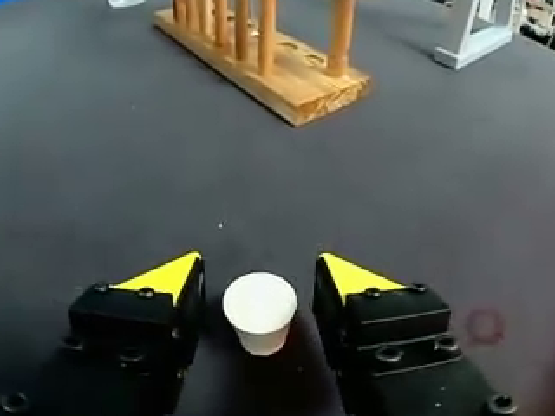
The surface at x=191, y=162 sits one hundred eighty-eight millimetres from the camera.
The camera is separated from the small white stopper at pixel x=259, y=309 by one hundred three millimetres.
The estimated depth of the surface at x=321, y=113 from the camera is two hundred twenty-one millimetres.
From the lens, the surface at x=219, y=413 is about one hundred five millimetres away.
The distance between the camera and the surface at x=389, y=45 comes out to three hundred nine millimetres.
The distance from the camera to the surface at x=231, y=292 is one hundred seven millimetres.
